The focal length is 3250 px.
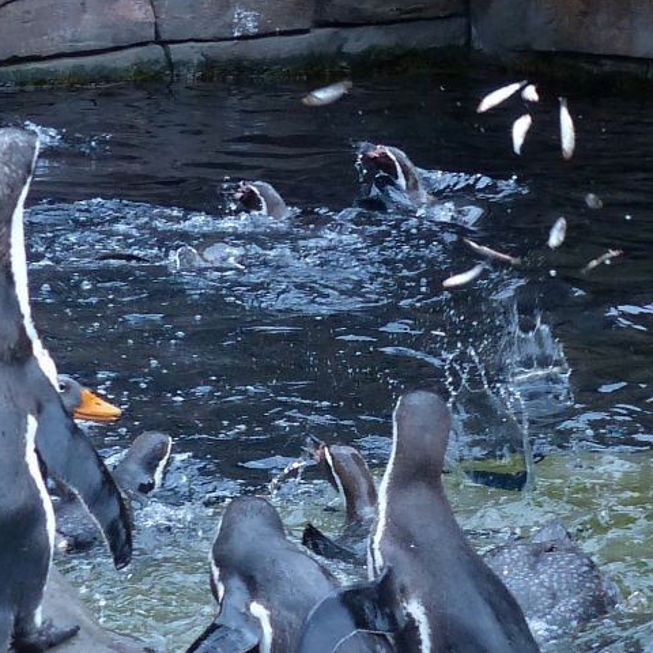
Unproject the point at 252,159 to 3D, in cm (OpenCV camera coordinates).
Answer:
(-51, -115, 2234)

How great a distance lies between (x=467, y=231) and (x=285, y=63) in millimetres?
11215

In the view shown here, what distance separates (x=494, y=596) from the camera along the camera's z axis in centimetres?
721

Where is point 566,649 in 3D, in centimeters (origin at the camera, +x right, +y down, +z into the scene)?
(66, 88, 887)

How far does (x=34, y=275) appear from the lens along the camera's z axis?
1668 centimetres

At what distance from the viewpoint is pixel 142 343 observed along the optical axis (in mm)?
15011

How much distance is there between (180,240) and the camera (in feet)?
59.1

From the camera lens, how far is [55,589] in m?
7.62

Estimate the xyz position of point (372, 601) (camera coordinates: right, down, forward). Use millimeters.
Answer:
(94, 567, 6669)

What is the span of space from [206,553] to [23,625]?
396 cm

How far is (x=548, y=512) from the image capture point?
1116 cm

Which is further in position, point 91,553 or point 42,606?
point 91,553

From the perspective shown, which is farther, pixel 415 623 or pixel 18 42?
pixel 18 42

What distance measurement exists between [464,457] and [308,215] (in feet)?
22.4

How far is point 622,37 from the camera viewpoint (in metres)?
28.8

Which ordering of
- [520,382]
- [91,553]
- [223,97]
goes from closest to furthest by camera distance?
[91,553] → [520,382] → [223,97]

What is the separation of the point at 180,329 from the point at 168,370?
3.40 feet

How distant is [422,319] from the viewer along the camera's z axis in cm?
1565

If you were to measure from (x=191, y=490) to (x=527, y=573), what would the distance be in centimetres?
265

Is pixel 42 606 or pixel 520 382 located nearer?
pixel 42 606

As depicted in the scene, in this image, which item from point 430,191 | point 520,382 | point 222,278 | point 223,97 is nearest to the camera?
point 520,382

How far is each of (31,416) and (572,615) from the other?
118 inches

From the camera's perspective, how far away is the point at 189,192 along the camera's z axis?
20.2 meters
